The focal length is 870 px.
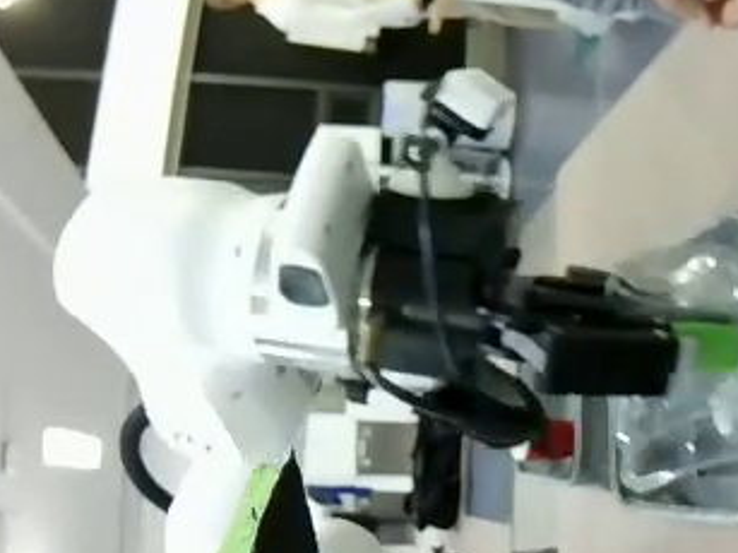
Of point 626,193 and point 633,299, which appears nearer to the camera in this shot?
point 633,299

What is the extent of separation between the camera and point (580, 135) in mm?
4065

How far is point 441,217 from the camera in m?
0.398

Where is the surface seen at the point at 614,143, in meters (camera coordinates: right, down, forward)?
(0.311, -0.170, 1.086)

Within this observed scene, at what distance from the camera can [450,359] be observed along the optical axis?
1.291 ft

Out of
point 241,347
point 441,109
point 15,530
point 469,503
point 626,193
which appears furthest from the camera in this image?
point 15,530

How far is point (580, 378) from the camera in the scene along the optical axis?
0.364 m

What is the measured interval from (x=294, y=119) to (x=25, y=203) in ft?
10.489

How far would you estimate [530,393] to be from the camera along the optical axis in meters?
0.388

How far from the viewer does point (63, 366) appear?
4569mm

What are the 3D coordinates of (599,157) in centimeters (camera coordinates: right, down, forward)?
(30.7, -15.9, 114.5)

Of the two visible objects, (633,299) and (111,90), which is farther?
(111,90)

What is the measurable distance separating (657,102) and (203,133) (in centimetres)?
620.9

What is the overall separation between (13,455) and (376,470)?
312.1 centimetres

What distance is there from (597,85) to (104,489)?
3806mm

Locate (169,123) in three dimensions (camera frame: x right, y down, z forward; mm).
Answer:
(-1524, -1135, 6502)

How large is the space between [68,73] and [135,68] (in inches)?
20.56

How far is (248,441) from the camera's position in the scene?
439mm

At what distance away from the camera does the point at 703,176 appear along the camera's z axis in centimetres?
80.6

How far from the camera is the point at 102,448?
530.2cm

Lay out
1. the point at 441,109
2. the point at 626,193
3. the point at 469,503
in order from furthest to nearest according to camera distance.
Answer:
the point at 469,503
the point at 626,193
the point at 441,109

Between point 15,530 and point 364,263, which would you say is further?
point 15,530

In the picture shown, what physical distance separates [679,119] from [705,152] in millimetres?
87
